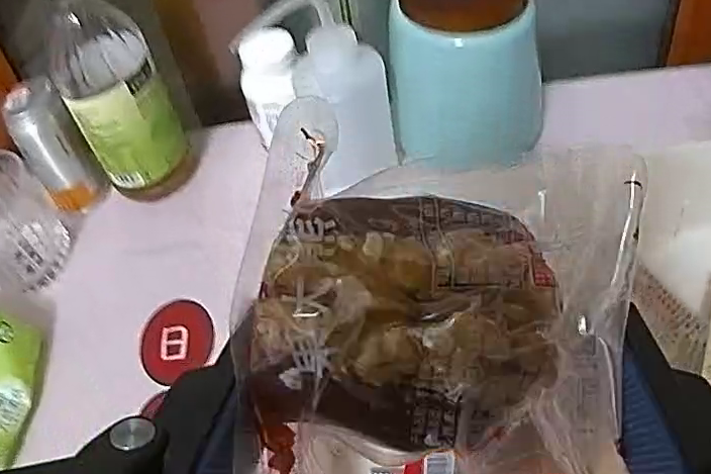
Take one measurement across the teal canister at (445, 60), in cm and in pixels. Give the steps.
Physical size ≈ 9.7 cm
Opposite edges: (390, 66), (536, 52)
Size in the image = sqrt((536 - 390)^2 + (66 - 52)^2) = 147 px
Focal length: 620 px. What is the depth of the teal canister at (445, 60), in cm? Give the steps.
Depth = focal length * physical size / size in the image = 620 * 9.7 / 147 = 40.9 cm
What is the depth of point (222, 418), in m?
0.081
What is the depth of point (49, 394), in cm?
34.3
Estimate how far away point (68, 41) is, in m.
0.357
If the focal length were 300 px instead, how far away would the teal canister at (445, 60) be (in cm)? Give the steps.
Depth = focal length * physical size / size in the image = 300 * 9.7 / 147 = 19.8 cm
